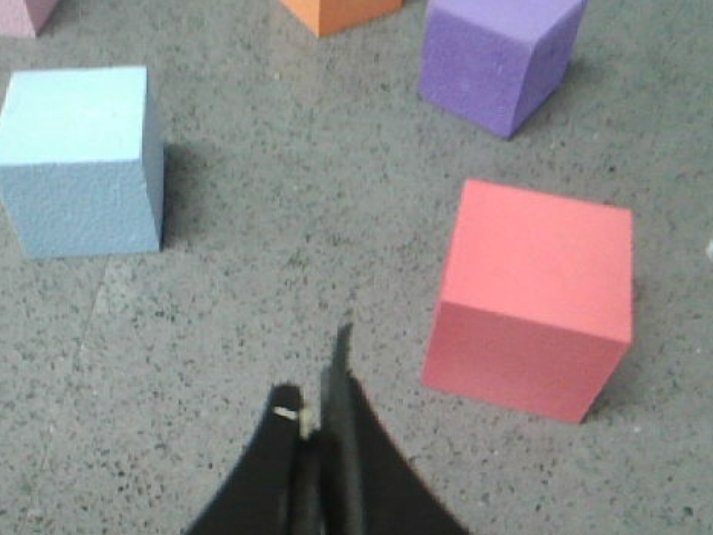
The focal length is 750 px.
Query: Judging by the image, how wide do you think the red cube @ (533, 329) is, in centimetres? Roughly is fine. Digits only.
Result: 6
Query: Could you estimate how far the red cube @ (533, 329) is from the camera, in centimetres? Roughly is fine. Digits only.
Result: 25
